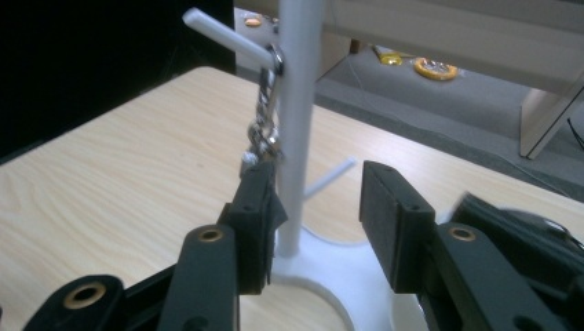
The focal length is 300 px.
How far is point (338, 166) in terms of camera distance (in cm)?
37.5

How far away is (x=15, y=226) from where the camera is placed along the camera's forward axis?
0.294 m

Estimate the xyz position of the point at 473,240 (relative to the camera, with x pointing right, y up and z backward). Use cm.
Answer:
(4.0, -1.7, -6.5)

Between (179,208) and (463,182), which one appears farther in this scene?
(463,182)

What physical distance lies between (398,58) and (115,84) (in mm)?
1767

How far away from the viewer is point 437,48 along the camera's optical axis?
132.7 cm

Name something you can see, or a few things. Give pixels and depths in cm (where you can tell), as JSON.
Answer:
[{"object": "keychain", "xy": [265, 127]}, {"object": "white pole", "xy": [299, 104], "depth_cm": 16.1}]

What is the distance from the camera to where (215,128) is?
1.378 ft

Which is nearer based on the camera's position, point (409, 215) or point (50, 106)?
point (409, 215)

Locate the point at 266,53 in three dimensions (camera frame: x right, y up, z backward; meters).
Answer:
(-0.012, 0.055, -0.147)

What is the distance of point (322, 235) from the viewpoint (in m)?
0.302

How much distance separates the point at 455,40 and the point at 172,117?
1296 millimetres

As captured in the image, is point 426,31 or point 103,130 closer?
point 103,130

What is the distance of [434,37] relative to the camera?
1.304 metres

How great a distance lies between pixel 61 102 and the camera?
106.9cm

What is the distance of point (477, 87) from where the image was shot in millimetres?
1886

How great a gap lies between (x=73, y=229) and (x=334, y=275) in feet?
0.847

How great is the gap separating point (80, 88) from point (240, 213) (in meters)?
1.327
